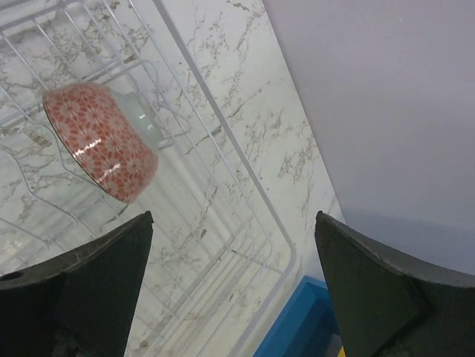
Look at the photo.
In the pointing direction, the distance still to close between the jaws and the red-orange flower-patterned bowl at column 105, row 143 is 8 cm.
In this image, the depth of the rack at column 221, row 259 is roughly 46 cm.
The horizontal offset in the image from the tool tip to the rack is 2 cm to the left.
Measured left/right from the fingertips, the red-orange flower-patterned bowl sits 9 cm to the left.
